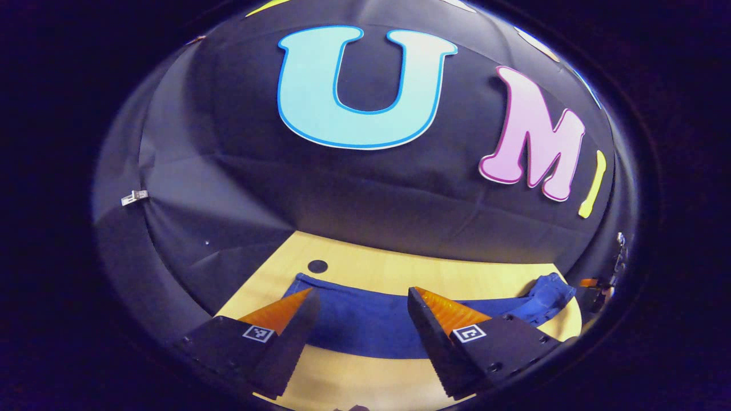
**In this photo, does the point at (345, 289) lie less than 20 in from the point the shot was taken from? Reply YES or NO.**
YES

